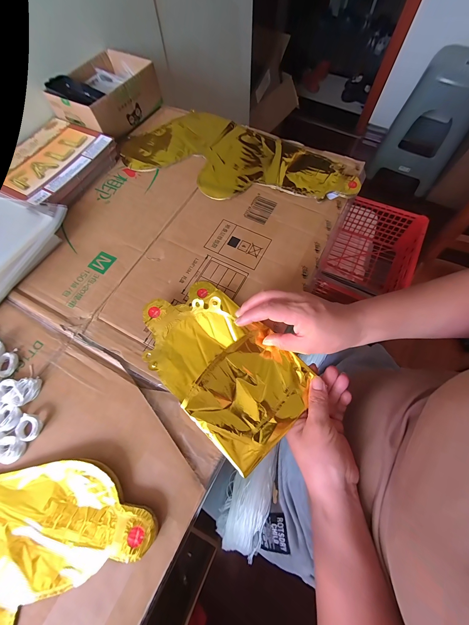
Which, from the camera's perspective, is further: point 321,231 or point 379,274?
point 379,274

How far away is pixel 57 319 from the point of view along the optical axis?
343 millimetres

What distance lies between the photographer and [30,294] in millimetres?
362

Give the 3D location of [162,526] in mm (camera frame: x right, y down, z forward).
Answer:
(-74, 221, 248)

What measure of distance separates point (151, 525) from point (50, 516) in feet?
0.360

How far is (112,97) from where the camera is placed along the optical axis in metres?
0.446

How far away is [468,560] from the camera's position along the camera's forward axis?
0.141 meters

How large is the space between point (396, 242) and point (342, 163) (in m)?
0.529

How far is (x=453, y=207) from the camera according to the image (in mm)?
1588

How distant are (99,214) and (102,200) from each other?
0.035 meters

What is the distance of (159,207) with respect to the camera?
0.423 meters

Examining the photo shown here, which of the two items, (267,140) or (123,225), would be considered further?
(267,140)

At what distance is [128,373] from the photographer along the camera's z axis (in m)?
0.311

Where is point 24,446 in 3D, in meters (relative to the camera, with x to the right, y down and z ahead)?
(-0.242, 0.153, 0.275)

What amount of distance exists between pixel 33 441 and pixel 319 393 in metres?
0.338

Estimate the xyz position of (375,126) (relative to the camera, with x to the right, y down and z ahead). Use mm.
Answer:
(1082, -1425, 1836)

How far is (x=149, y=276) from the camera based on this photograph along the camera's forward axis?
0.362 metres

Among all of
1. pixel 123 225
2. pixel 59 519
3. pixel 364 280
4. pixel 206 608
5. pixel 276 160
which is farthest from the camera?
pixel 206 608

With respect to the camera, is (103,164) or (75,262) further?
(103,164)

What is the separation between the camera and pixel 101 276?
1.202 feet

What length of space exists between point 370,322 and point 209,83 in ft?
4.539

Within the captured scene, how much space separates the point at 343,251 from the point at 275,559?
84.2 centimetres

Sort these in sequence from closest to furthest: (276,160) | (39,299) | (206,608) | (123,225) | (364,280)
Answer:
(39,299) < (123,225) < (276,160) < (364,280) < (206,608)
